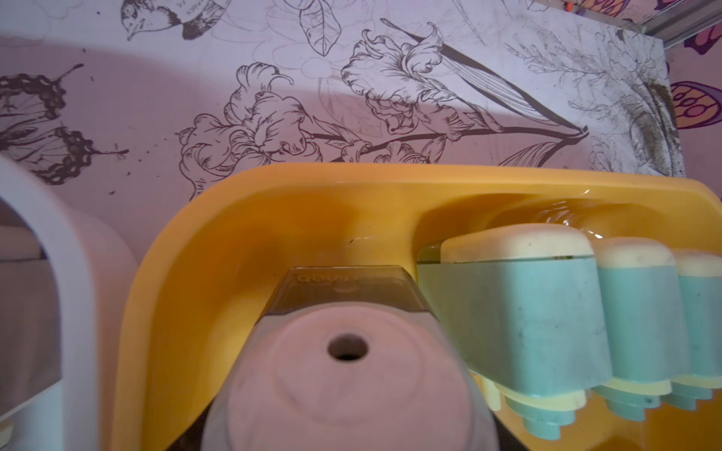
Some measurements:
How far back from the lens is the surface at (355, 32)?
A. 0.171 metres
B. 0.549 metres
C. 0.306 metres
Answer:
A.
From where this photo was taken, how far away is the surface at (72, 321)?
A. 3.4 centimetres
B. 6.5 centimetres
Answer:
B.
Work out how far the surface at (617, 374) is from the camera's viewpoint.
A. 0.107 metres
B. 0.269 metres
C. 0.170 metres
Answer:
A.
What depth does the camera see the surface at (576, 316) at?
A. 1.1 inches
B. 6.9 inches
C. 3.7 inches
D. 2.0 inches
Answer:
C.
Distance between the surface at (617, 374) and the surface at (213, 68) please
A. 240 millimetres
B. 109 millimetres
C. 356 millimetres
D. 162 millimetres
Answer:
A.
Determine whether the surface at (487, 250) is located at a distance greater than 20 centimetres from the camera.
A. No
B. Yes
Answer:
A.
